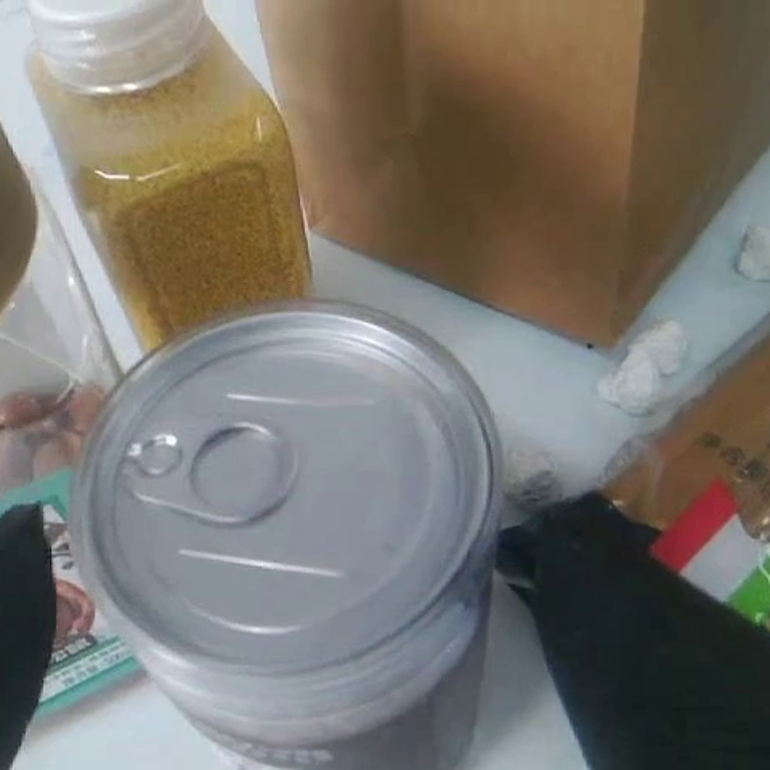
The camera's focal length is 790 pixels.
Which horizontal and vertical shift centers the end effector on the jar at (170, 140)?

left by 2.9 cm, up by 5.3 cm

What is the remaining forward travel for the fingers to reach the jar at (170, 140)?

about 9.1 cm

